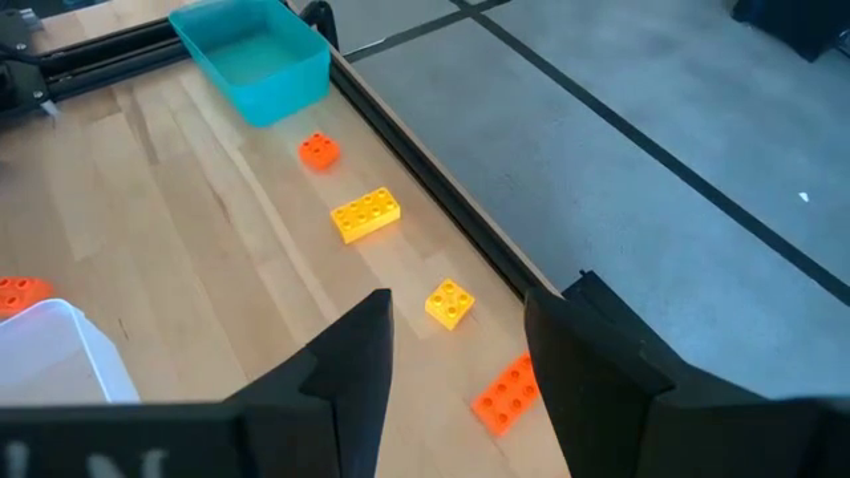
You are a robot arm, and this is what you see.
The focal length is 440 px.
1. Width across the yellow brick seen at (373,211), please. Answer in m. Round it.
About 0.04 metres
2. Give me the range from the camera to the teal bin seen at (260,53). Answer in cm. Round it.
About 59 centimetres
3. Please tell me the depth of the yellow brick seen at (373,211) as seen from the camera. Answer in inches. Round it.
About 17 inches
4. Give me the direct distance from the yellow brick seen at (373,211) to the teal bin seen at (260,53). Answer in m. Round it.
About 0.32 metres
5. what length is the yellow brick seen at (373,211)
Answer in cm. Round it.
About 6 centimetres
